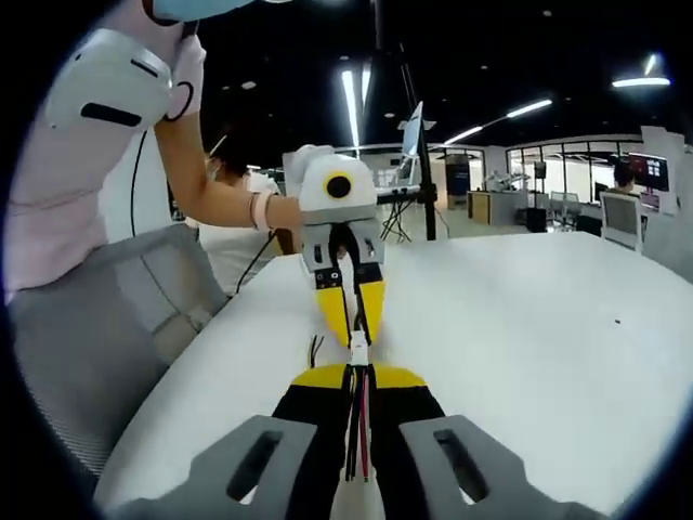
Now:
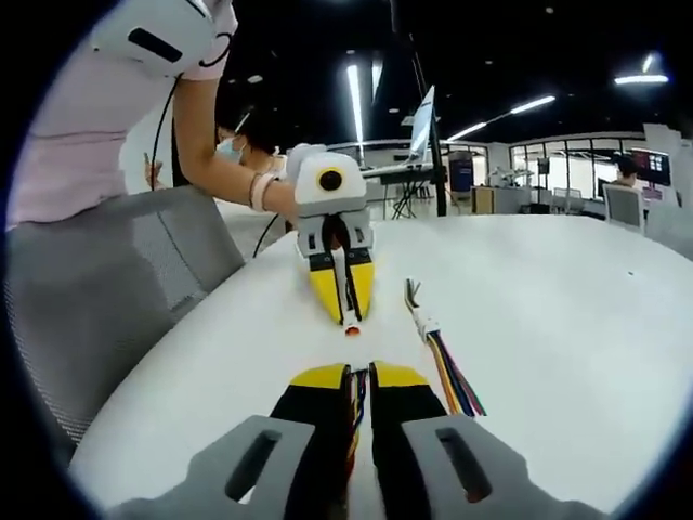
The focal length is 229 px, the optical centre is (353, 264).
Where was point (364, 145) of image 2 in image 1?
[360, 149]
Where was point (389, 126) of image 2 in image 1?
[385, 130]
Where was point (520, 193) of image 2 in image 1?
[516, 197]
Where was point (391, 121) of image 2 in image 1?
[387, 126]
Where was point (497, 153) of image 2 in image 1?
[494, 156]
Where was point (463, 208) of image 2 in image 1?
[460, 211]
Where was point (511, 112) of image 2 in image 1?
[507, 115]
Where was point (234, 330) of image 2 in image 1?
[216, 381]
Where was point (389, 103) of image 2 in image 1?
[385, 108]
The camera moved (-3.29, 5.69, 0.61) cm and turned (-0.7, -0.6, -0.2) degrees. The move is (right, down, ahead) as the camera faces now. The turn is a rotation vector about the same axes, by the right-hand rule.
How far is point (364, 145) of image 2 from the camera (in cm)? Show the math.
Match in image 1: (360, 149)
Lens distortion: too large to triangulate
Depth ≈ 526.3 cm
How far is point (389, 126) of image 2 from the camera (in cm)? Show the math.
Match in image 1: (385, 130)
Lens distortion: too large to triangulate
Depth ≈ 470.6 cm
